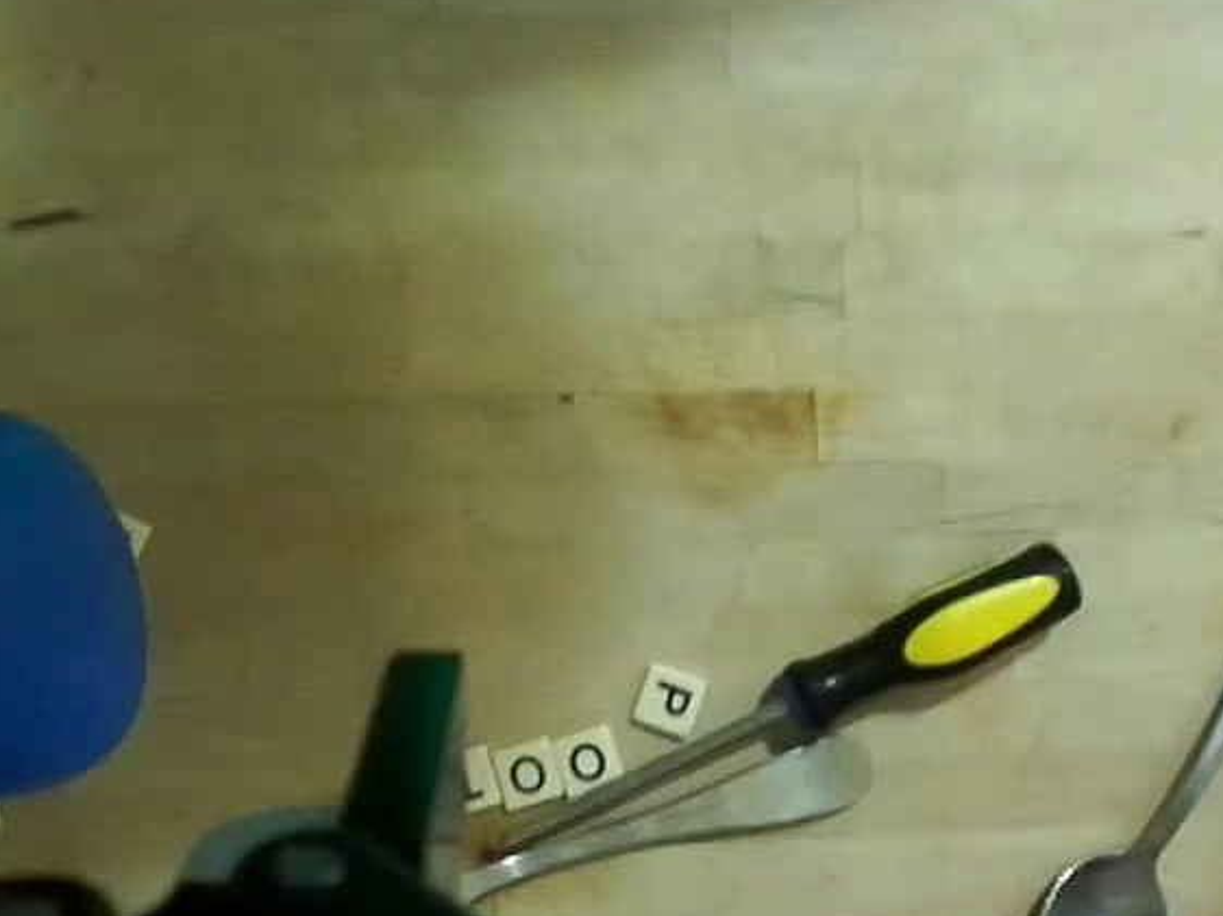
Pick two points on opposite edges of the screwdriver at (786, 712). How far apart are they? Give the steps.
Real size ~ 19.1 cm
Endpoints: (507, 852), (1072, 569)
Size in the image = sqrt((1072 - 507)**2 + (852 - 569)**2) = 632 px
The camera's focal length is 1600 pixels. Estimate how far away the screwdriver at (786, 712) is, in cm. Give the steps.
Distance = focal length * real size / size in the image = 1600 * 19.1 / 632 = 48.4 cm
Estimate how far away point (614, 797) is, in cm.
49.1
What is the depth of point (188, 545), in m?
0.49
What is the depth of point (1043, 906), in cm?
49.6
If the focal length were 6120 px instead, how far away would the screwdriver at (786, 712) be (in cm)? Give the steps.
Distance = focal length * real size / size in the image = 6120 * 19.1 / 632 = 185.0 cm
